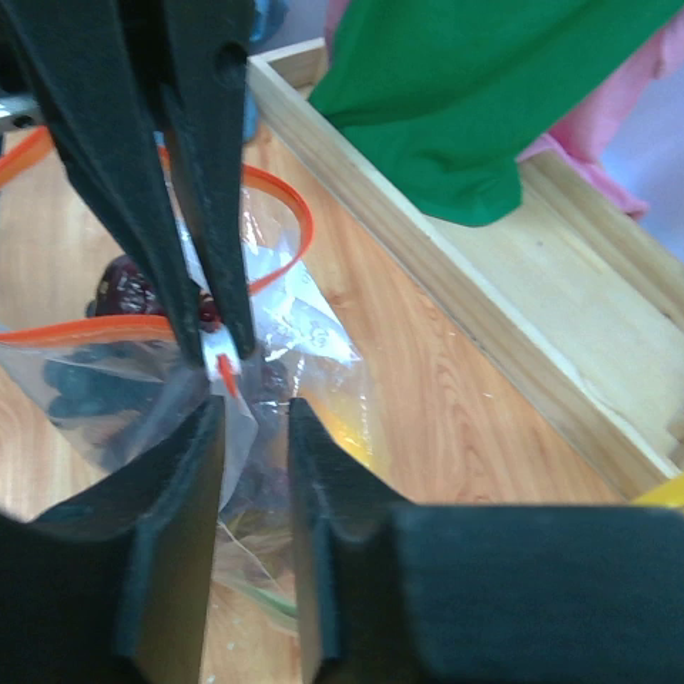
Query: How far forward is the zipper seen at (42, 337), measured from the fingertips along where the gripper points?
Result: 3.7 cm ahead.
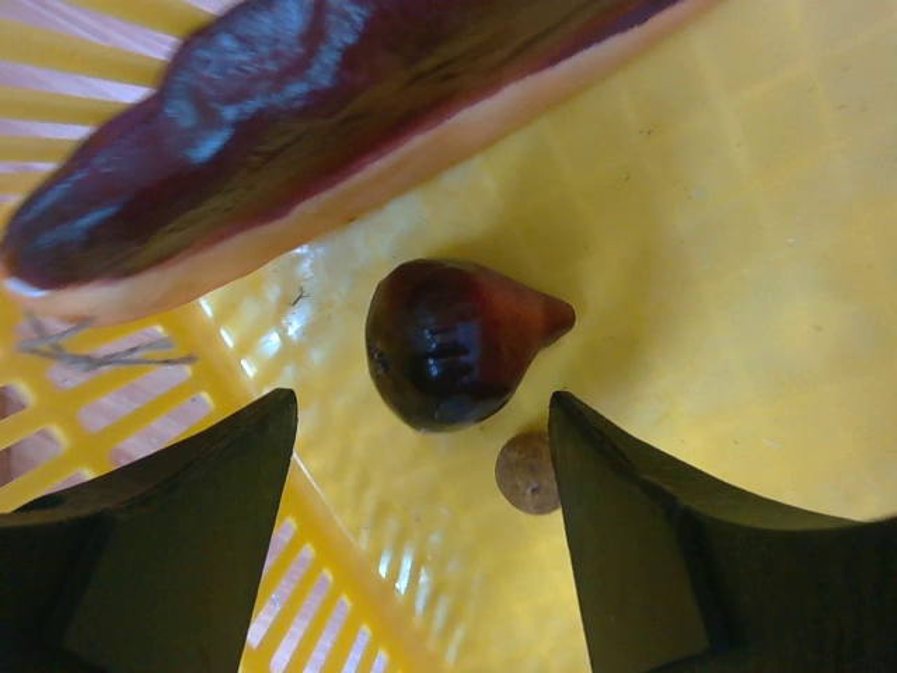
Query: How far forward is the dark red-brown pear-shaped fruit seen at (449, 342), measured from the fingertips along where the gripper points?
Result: 0.5 cm ahead.
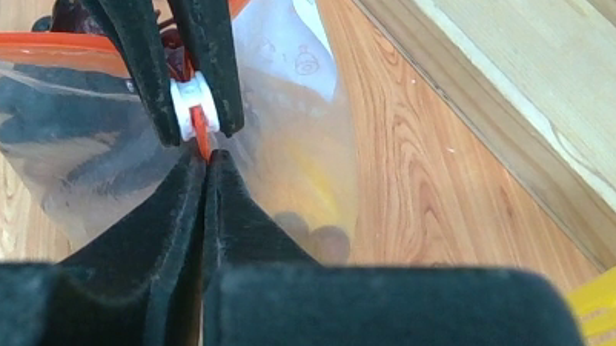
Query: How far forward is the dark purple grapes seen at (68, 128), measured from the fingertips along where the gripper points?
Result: 3.4 cm ahead.
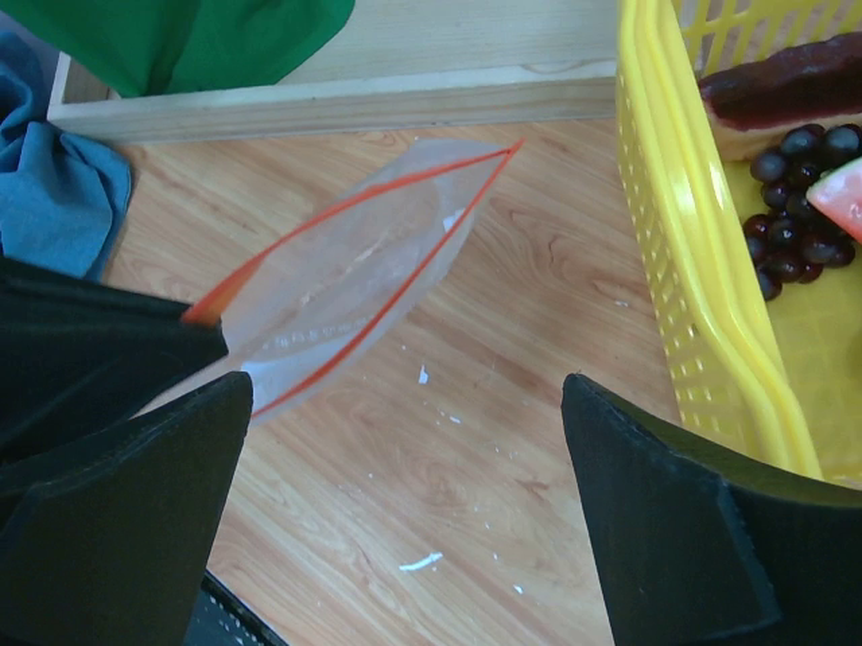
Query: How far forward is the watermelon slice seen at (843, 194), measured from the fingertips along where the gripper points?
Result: 16.1 cm ahead.
